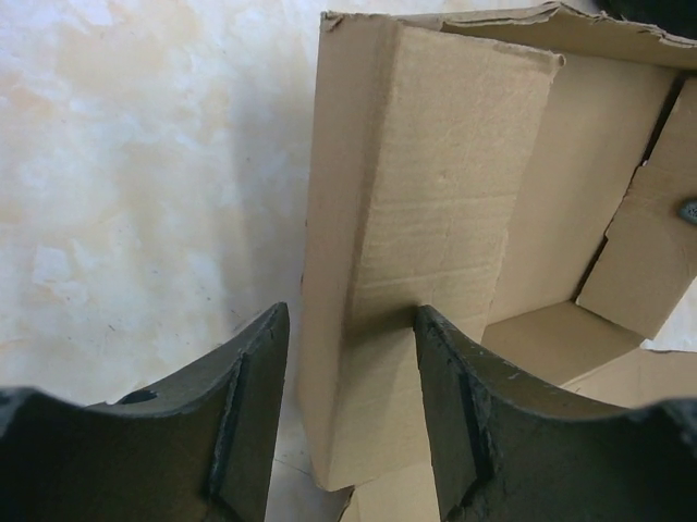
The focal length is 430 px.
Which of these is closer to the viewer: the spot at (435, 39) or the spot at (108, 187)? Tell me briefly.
The spot at (435, 39), by the look of it.
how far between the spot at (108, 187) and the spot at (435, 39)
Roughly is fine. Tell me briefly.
Just about 17 cm.
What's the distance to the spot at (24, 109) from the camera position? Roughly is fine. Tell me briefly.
Close to 19 cm.
